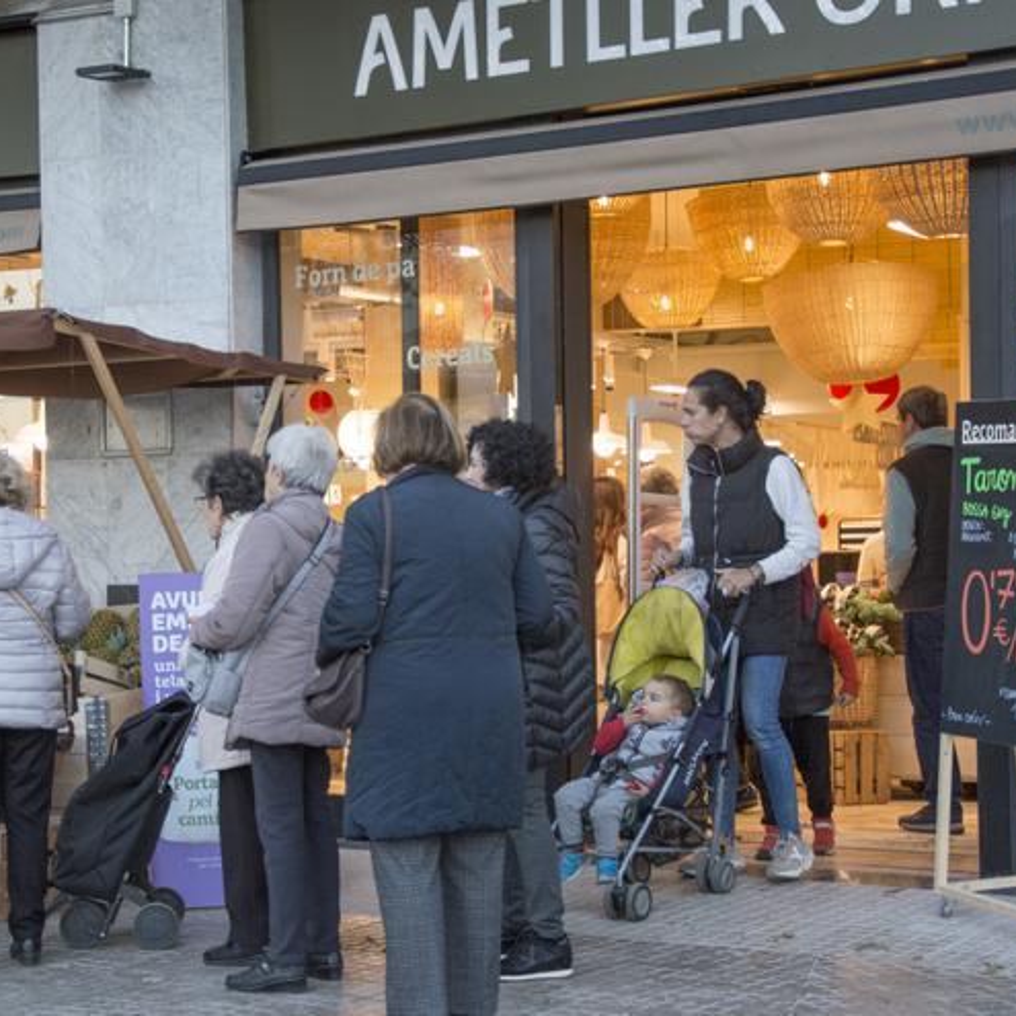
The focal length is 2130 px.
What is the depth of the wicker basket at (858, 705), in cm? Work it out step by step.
Edge pixels: (859, 656), (859, 726)
Actual size ≈ 35.3 cm
Size in pixels = 726 - 656 = 70 px
Depth = focal length * actual size / size in pixels = 2130 * 35.3 / 70 = 1074.1 cm
